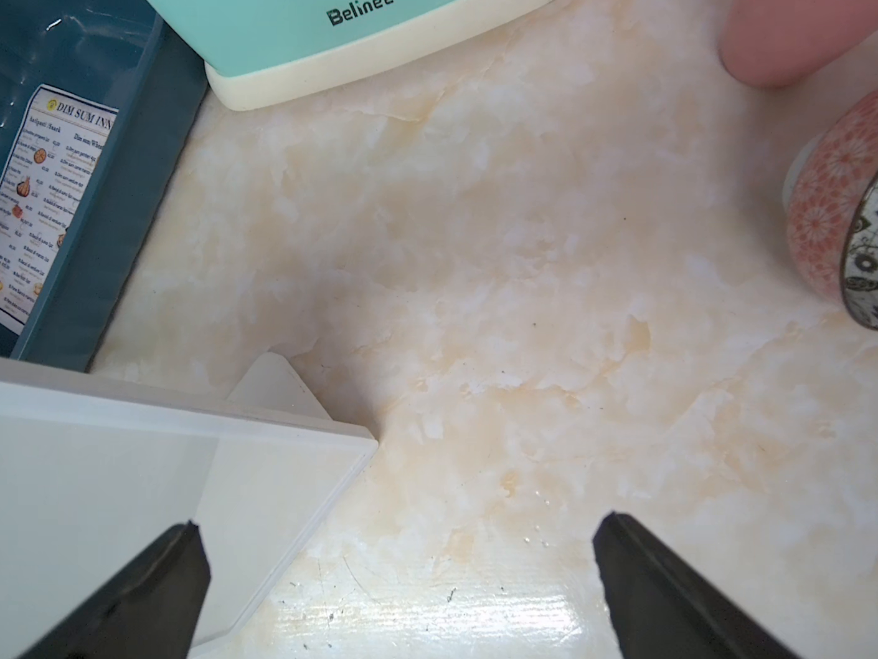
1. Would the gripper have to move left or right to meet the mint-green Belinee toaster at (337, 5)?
Pretty sure it's left.
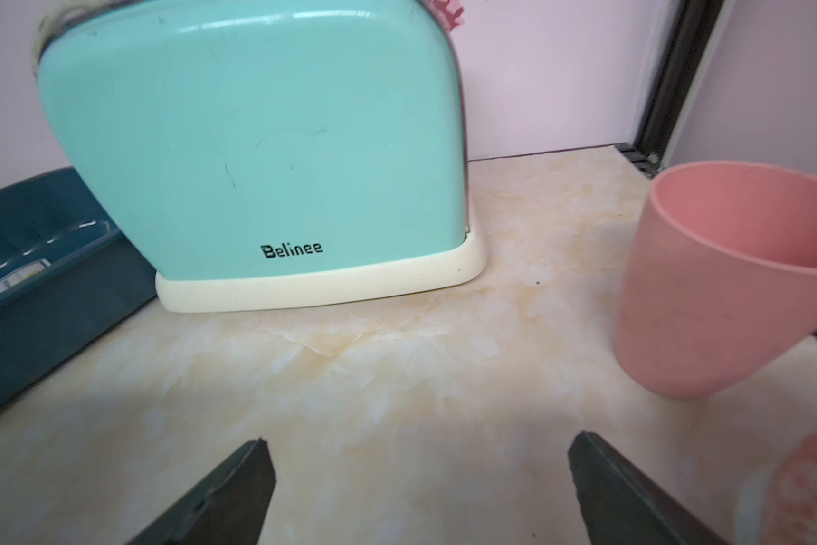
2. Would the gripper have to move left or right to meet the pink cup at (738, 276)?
Pretty sure it's right.
